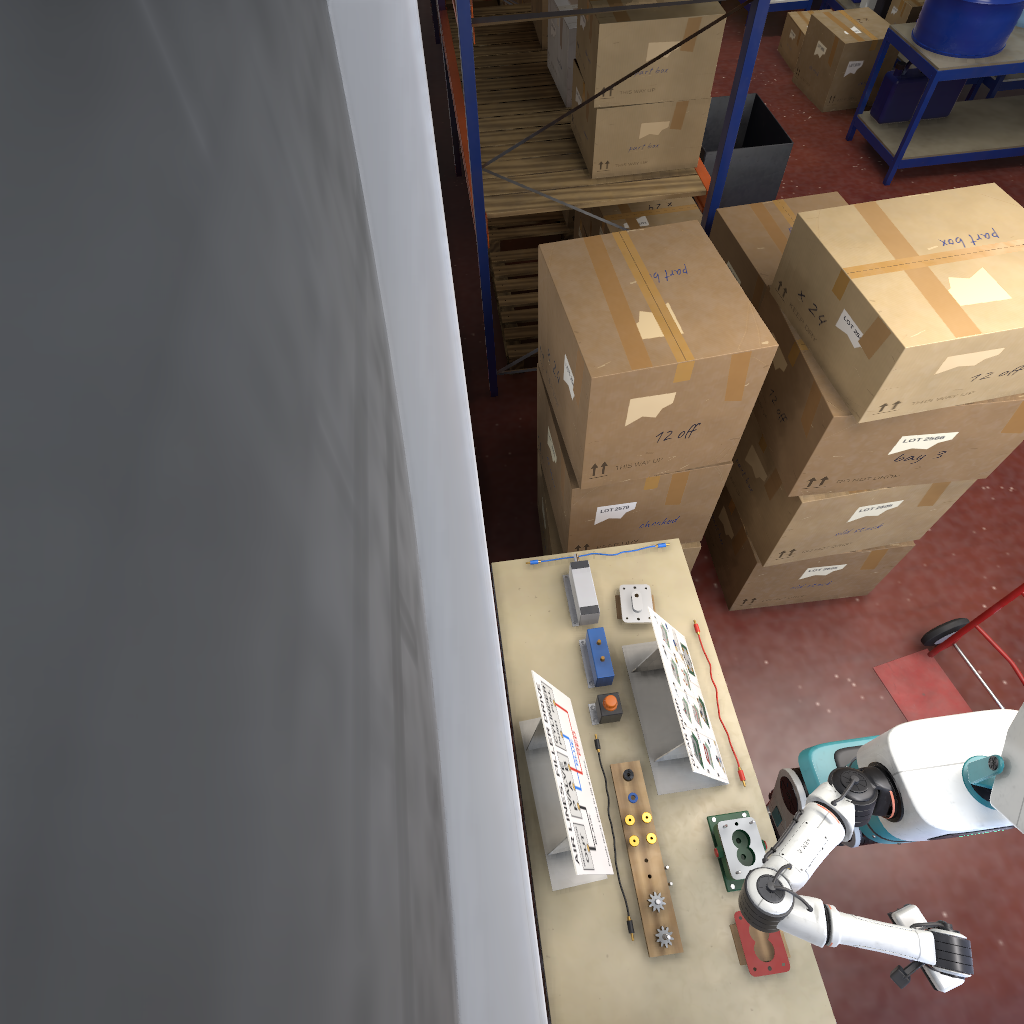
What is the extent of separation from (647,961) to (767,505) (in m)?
1.536

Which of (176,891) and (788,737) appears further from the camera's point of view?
(788,737)

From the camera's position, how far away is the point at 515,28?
3.900 metres

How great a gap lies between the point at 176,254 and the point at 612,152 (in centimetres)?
296.1

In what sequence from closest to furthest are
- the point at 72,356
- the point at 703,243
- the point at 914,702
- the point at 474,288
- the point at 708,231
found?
the point at 72,356
the point at 703,243
the point at 914,702
the point at 708,231
the point at 474,288

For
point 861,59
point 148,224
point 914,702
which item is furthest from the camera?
point 861,59

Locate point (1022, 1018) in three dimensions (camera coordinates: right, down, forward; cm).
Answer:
(166.1, 164.8, 207.5)

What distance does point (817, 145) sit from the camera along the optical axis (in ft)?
16.648

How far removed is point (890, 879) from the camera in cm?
230.1

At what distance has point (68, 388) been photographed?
246mm

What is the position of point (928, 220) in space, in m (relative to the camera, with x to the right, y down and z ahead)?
(1.209, -0.846, 1.851)

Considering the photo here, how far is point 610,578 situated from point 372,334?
1207 mm

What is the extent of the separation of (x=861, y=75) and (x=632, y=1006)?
21.270 ft

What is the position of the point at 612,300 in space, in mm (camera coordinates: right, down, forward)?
(287, -605, 1823)

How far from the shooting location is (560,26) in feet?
10.428

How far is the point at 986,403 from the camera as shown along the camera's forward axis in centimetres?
182.9

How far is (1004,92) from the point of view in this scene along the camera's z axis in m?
5.446

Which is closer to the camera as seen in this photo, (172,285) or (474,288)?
(172,285)

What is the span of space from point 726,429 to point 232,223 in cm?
173.5

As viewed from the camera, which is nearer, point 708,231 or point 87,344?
point 87,344

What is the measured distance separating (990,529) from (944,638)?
31.04 inches

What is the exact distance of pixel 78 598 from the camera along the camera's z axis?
236 millimetres

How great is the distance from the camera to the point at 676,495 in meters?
2.216
